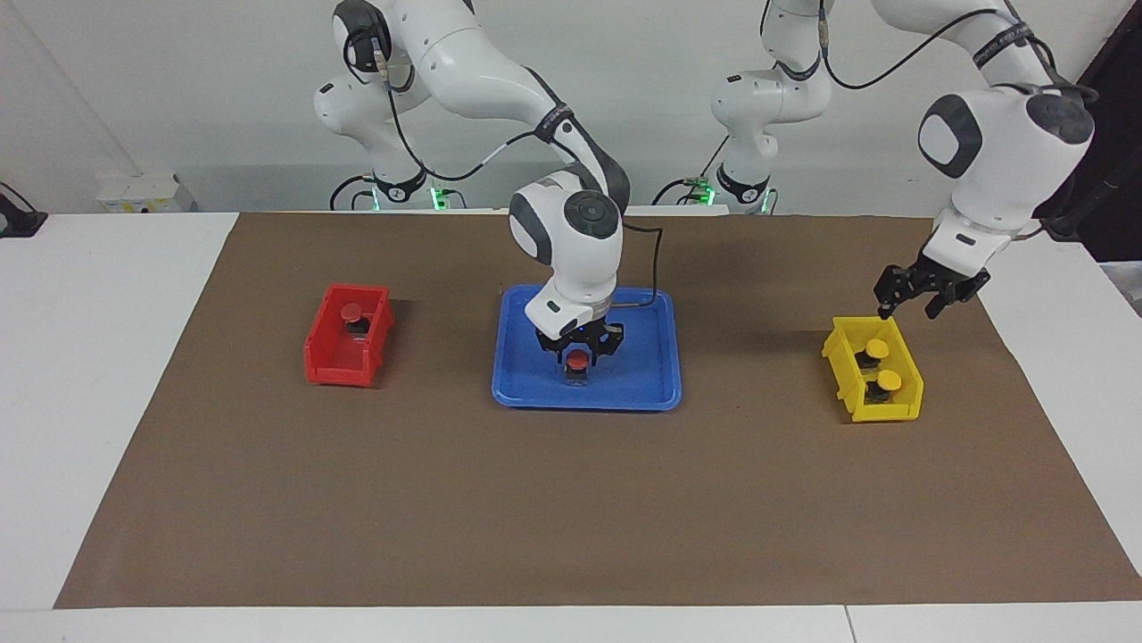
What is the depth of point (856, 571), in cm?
81.7
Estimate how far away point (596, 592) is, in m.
0.791
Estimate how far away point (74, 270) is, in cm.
111.6
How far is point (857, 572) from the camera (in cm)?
81.6
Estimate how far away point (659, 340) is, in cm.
104.7
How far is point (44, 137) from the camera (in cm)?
172.9
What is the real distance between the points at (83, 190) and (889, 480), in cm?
251.9
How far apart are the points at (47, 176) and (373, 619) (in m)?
2.031
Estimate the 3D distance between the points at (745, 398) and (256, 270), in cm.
100.7
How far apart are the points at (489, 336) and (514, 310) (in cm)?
7.1
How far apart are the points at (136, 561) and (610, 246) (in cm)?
83.1
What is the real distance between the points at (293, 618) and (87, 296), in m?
0.795
